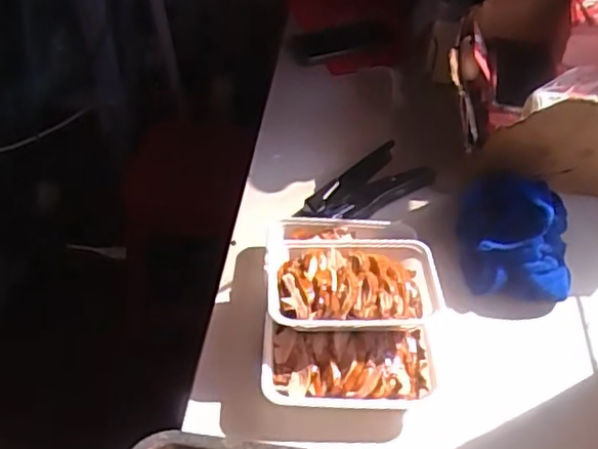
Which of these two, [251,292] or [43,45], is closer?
[251,292]

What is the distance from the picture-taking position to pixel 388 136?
88.7 cm

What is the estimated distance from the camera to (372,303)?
64.4cm

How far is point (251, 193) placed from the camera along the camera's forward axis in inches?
31.42

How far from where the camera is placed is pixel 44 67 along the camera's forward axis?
1266 millimetres

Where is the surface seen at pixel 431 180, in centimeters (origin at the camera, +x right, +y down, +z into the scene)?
(19.1, -6.3, 93.2)

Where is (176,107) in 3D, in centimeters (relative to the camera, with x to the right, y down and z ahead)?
(-26.6, -25.5, 140.5)

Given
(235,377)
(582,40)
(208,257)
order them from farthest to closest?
(208,257) > (582,40) > (235,377)

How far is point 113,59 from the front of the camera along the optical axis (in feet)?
4.246

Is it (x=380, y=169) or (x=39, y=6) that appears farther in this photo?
(x=39, y=6)

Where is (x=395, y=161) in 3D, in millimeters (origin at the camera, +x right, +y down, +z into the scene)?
(136, -88, 909)

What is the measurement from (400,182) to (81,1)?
0.709 m

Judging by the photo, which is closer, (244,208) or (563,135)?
(563,135)

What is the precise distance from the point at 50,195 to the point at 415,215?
85.9 centimetres

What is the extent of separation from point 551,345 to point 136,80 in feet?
3.296

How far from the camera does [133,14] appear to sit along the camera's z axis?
4.196 feet

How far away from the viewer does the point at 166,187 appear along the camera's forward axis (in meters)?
1.419

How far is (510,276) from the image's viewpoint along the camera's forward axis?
0.690m

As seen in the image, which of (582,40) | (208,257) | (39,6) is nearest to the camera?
(582,40)

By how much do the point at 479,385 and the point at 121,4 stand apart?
3.298 feet

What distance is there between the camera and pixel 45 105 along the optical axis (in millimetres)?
1276

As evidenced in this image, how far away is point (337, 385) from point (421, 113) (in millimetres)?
440

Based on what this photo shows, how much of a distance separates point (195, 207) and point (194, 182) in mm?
66
